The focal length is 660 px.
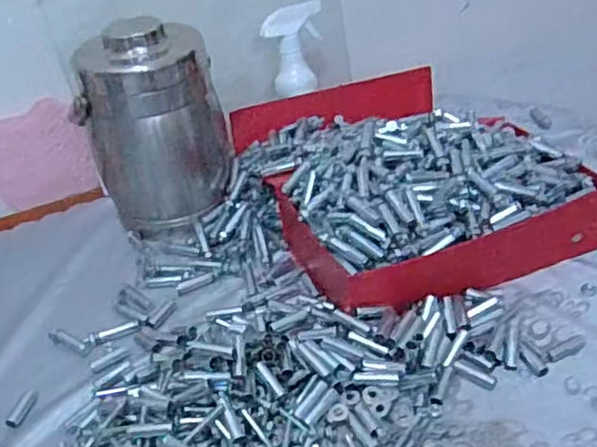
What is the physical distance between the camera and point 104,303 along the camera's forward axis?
2.367ft

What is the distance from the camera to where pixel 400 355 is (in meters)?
0.588

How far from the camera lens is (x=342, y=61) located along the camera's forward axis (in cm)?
101.0

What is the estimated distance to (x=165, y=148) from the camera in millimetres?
775

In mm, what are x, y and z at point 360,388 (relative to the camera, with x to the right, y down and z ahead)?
(55, 144, 572)

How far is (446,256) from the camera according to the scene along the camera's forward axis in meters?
0.666

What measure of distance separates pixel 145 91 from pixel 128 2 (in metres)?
0.215

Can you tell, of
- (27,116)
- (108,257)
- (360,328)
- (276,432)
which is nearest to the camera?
(276,432)

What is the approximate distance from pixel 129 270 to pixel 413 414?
0.376 m

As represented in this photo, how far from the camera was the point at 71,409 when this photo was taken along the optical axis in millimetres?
595

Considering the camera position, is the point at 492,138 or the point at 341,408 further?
the point at 492,138

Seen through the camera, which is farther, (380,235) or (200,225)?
(200,225)

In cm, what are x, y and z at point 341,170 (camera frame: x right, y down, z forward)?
(4.4, -5.4, 69.2)

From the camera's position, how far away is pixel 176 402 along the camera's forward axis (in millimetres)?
549

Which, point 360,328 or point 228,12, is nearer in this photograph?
point 360,328

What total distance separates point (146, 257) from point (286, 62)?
32.8 cm

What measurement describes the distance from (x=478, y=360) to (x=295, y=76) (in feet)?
1.600

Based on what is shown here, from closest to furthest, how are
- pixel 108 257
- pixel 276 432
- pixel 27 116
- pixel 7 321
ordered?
pixel 276 432 → pixel 7 321 → pixel 108 257 → pixel 27 116

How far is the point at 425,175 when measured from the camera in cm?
68.7

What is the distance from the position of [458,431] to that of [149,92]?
47.8 cm

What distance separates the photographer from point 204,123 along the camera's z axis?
78.6 centimetres

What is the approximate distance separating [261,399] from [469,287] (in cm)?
24.6

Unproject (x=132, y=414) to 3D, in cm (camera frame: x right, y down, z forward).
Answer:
(-14.0, 16.1, 54.7)
